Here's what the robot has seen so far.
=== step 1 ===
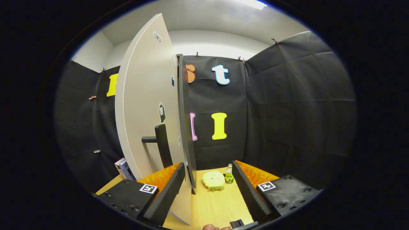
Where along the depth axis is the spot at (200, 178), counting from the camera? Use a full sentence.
From where the picture was taken, the spot at (200, 178) is about 26.7in away.
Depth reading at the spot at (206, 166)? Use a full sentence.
The spot at (206, 166) appears at a camera distance of 39.8in.
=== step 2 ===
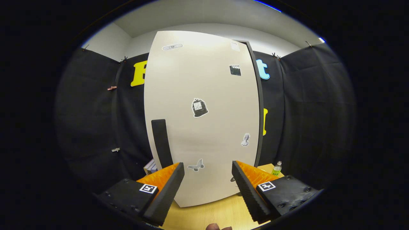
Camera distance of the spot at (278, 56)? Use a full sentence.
From the look of it, the spot at (278, 56) is 31.8in from the camera.
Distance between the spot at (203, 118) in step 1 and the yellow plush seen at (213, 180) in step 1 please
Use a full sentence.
The vector from the spot at (203, 118) in step 1 to the yellow plush seen at (213, 180) in step 1 has a length of 24.7in.
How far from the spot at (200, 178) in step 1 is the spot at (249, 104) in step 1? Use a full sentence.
Going straight from the spot at (249, 104) in step 1 to the spot at (200, 178) in step 1 covers 37.2in.
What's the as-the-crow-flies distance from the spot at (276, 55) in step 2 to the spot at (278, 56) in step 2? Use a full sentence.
The distance of the spot at (276, 55) in step 2 from the spot at (278, 56) in step 2 is about 1.2in.
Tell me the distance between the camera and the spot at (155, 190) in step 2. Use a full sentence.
The spot at (155, 190) in step 2 sits 2.5in from the camera.
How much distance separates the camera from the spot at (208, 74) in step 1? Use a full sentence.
The distance from the camera to the spot at (208, 74) in step 1 is 38.2in.
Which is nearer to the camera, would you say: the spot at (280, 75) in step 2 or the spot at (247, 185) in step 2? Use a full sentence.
Looking at the spot at (280, 75) in step 2 and the spot at (247, 185) in step 2, what sits nearer the lens is the spot at (247, 185) in step 2.
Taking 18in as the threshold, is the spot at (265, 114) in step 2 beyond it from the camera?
yes
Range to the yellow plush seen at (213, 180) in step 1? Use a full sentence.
The depth of the yellow plush seen at (213, 180) in step 1 is 21.6in.
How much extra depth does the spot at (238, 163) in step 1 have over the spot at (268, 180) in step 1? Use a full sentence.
The depth offset of the spot at (238, 163) in step 1 relative to the spot at (268, 180) in step 1 is 2.2in.
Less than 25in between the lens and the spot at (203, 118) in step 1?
no
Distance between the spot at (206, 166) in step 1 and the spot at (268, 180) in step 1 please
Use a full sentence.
The Euclidean distance from the spot at (206, 166) in step 1 to the spot at (268, 180) in step 1 measures 41.8in.
